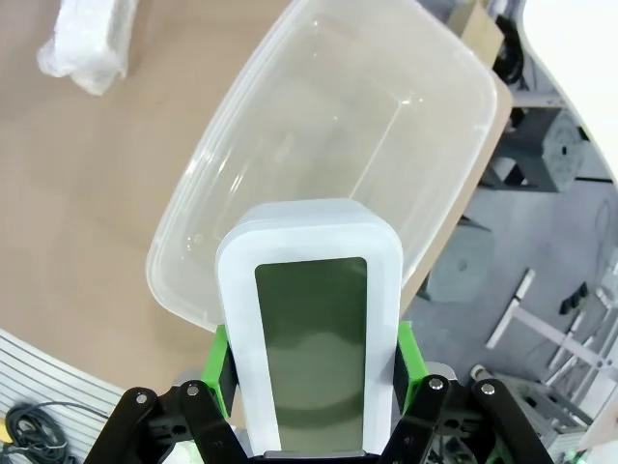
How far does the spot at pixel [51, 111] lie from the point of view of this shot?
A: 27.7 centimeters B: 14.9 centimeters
A
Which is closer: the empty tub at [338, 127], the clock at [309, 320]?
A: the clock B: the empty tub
A
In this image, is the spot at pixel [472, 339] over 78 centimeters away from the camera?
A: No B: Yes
B
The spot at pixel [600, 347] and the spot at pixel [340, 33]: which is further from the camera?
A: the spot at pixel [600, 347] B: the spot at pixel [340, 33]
A
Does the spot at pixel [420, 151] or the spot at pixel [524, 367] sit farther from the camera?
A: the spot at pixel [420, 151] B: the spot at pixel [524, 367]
B
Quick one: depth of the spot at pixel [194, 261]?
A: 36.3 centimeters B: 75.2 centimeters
A
